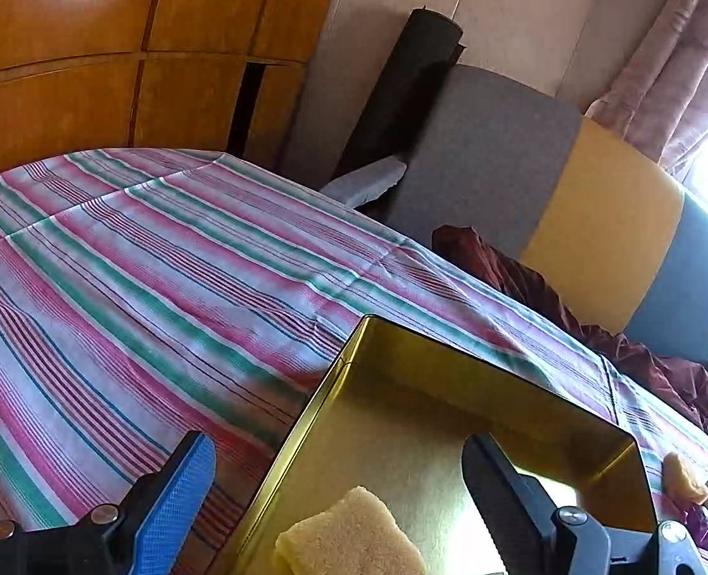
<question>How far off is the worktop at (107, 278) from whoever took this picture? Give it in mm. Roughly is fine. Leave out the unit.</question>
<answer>300</answer>
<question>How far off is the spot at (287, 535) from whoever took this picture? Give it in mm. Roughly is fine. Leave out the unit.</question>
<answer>147</answer>
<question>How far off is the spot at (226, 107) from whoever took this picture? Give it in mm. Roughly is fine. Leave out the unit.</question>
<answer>942</answer>
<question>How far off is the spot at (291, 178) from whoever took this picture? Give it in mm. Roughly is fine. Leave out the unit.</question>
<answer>1419</answer>
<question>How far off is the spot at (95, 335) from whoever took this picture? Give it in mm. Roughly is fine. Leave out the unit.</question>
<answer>246</answer>
